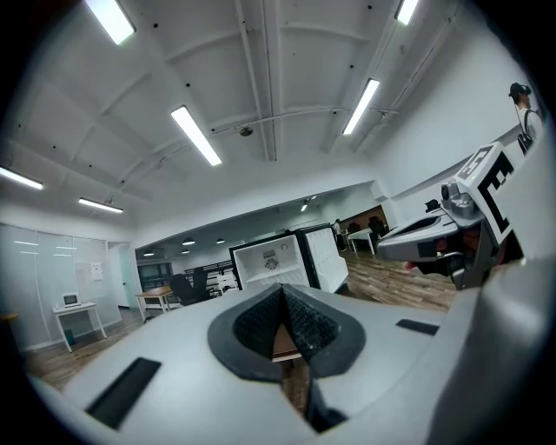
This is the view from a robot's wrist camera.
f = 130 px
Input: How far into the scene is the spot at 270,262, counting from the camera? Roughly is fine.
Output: It's roughly 0.9 m from the lens.
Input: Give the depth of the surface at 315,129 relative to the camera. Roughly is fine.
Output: Depth: 2.7 m.
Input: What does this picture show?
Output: It shows a wide-angle view over a gripper with dark jaws, looking out into a bright white workspace with desks, chairs and robotic-looking equipment.
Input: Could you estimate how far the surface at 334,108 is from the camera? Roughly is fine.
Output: 1.7 m.
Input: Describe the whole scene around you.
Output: I'm in a large indoor room with white walls, a white ceiling with long bright lights, and a wood-look floor. My gripper, with its dark jaws, fills the lower part of the view, and another piece of robotic-looking equipment is on the right. Farther back there are white box-like objects, tables and dark chairs, and a small white table with a laptop-like device stands on the left.
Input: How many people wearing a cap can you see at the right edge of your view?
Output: I can see one person wearing a cap there.
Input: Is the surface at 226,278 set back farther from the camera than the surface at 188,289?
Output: yes
